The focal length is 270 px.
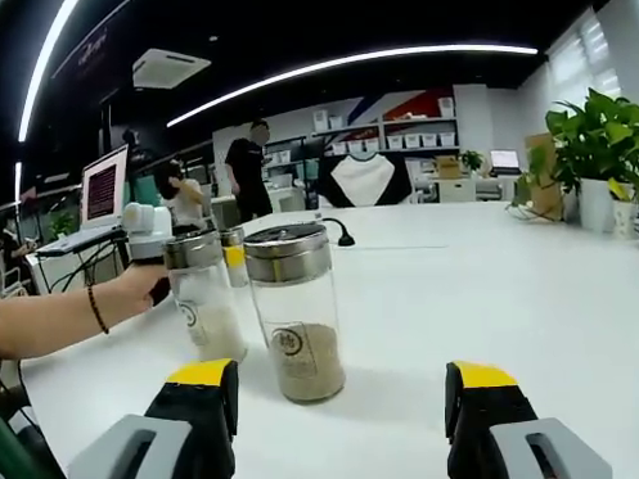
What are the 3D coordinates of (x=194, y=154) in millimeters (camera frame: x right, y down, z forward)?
(-2776, -1857, 5355)

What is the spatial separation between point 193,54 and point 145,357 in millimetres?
3213

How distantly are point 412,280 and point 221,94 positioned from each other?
15.050ft

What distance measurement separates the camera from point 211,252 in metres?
0.212

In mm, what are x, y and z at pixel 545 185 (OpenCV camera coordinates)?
(601, -149, 532)

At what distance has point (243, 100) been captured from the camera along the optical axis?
5.073 meters

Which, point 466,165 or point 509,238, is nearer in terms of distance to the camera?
point 509,238

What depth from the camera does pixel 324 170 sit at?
1.355m

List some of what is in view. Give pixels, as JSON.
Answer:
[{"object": "potted plant", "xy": [595, 153]}]

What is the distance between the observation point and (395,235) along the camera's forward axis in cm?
60.6

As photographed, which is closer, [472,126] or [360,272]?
[360,272]

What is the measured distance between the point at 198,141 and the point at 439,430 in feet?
20.818

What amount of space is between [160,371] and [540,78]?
492.1 centimetres

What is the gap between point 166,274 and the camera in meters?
0.327

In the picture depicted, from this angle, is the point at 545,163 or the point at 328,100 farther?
the point at 328,100

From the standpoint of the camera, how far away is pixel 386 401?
0.163m

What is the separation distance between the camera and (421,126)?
4.322 meters

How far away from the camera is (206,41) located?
6.851 ft
